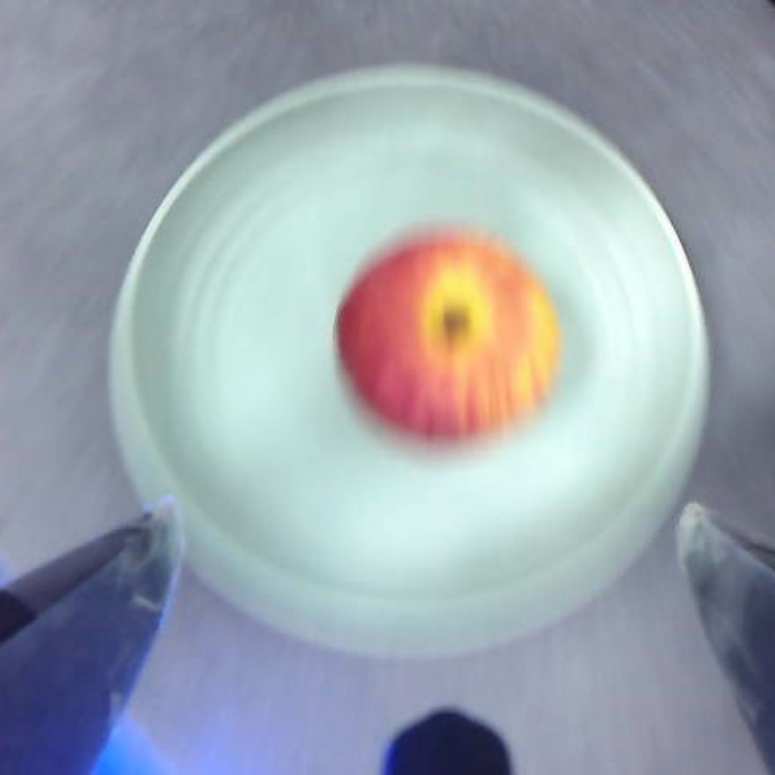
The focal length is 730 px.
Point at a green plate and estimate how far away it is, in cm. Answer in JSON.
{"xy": [364, 540], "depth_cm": 26.3}
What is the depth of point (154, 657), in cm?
9.2
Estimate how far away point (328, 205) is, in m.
0.278
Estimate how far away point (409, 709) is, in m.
0.259
